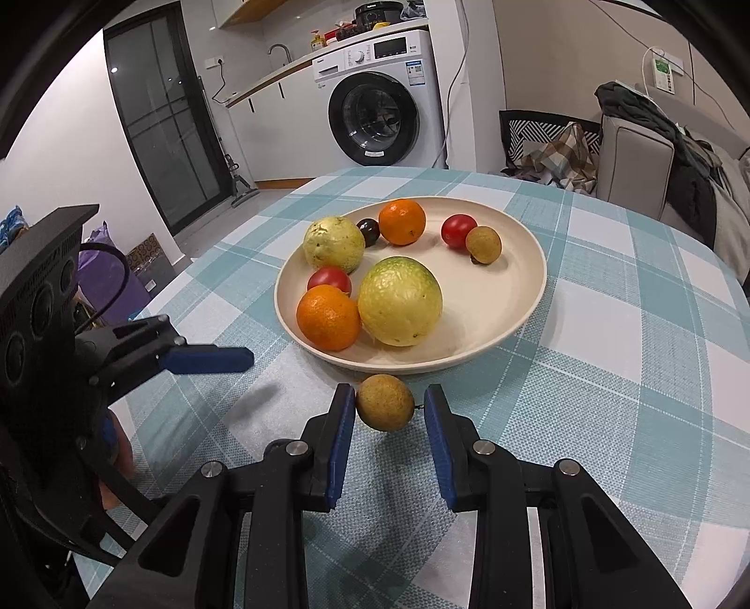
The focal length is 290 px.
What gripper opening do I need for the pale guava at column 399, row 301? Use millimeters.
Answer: That'd be about 47 mm.
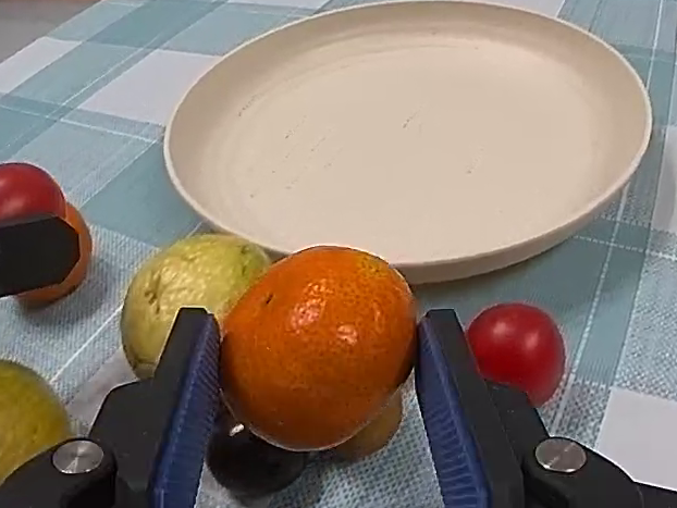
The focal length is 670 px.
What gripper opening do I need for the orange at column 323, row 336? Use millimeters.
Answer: That'd be about 32 mm.
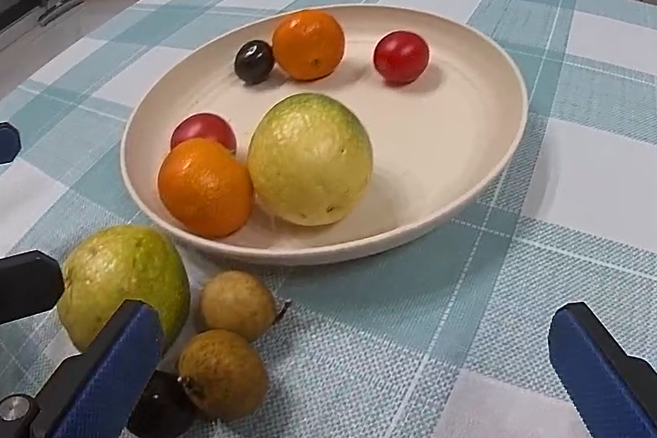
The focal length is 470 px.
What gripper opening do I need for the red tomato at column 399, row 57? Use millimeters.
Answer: That'd be about 30 mm.
